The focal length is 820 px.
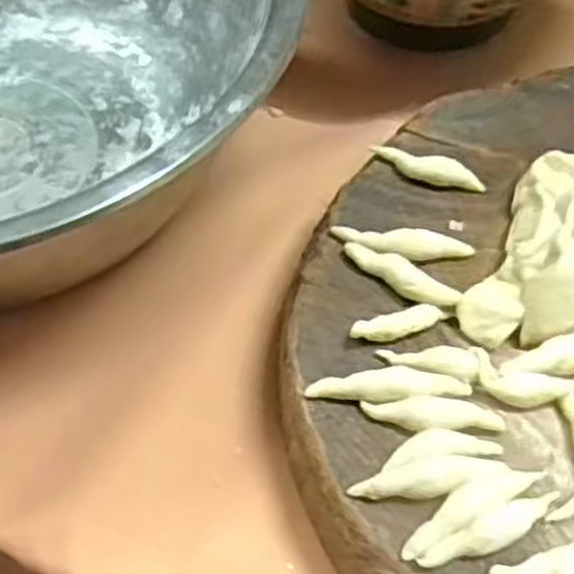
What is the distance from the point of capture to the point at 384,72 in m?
0.55

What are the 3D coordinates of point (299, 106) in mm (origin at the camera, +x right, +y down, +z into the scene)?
(5, -102, 519)

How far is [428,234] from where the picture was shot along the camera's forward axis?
381mm

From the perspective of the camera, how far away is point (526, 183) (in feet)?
1.31

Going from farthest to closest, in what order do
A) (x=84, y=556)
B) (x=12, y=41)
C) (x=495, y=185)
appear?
(x=12, y=41), (x=495, y=185), (x=84, y=556)

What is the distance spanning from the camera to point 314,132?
19.64 inches

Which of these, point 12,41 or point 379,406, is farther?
point 12,41

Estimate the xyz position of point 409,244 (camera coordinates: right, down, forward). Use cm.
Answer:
(5.1, -1.6, 37.9)

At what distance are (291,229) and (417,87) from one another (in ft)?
0.54

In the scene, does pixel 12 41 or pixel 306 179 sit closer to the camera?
pixel 306 179

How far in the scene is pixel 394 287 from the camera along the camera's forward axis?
36.5cm

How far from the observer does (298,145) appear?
479mm

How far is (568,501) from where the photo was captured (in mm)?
305

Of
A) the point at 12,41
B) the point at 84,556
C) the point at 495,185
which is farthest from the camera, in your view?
the point at 12,41

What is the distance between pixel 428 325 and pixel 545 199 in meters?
0.08

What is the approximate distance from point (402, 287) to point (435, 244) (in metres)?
0.03

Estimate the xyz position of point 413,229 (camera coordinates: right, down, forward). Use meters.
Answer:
(0.054, -0.022, 0.385)

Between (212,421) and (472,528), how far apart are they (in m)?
0.12

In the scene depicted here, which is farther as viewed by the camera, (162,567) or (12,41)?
(12,41)

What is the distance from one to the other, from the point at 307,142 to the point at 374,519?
247 millimetres

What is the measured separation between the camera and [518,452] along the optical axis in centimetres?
32.3

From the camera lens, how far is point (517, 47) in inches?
22.47
